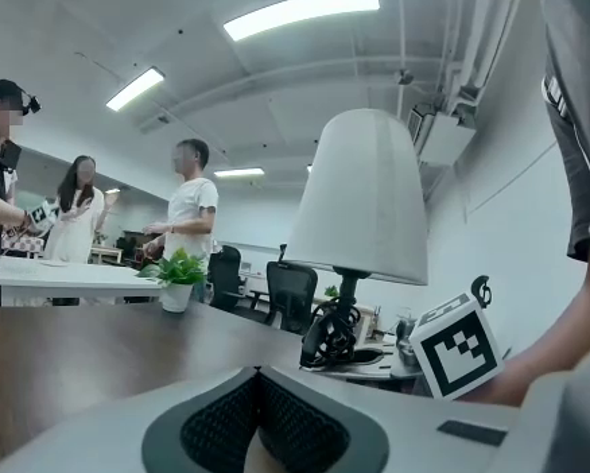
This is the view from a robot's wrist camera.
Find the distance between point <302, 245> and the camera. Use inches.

Roughly 7.5in from the viewpoint.

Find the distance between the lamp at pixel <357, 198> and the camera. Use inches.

Roughly 6.9in from the viewpoint.

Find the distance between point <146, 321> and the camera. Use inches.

Roughly 16.6in from the viewpoint.

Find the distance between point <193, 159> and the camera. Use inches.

Roughly 49.1in from the viewpoint.

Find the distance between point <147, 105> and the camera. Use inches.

Roughly 109.9in from the viewpoint.

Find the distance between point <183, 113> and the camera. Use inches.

Roughly 116.5in from the viewpoint.

